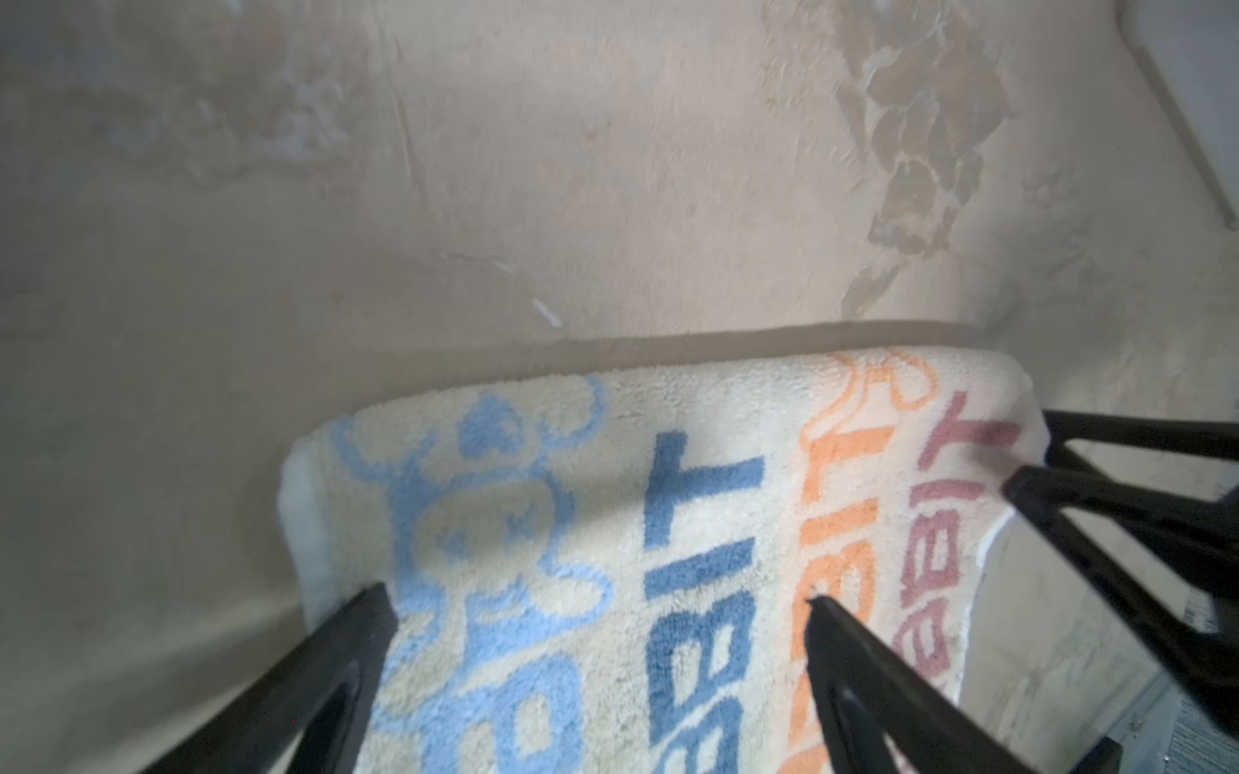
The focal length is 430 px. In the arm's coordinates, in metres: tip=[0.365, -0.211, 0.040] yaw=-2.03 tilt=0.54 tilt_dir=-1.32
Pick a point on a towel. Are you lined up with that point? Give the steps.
Towel: at (604, 530)
Going straight down, the gripper lands at: (565, 581)
Offset right in the image ≈ 0.010 m
Offset up in the image ≈ 0.011 m
Image right, in the arm's axes = (cos(yaw), sin(yaw)) = (cos(-2.03), sin(-2.03)) = (-0.443, -0.896)
Image up, in the arm's axes = (-sin(yaw), cos(yaw)) = (0.896, -0.443)
Move = offset right · image right + offset up · image up = 0.010 · (-0.443, -0.896) + 0.011 · (0.896, -0.443) = (0.005, -0.014) m
Goal = tip + move = (0.365, -0.211) + (0.005, -0.014) = (0.370, -0.225) m
Distance to move = √(0.005² + (-0.014)²) = 0.015 m
Lined up (within 0.02 m)? 0.015 < 0.02, so yes
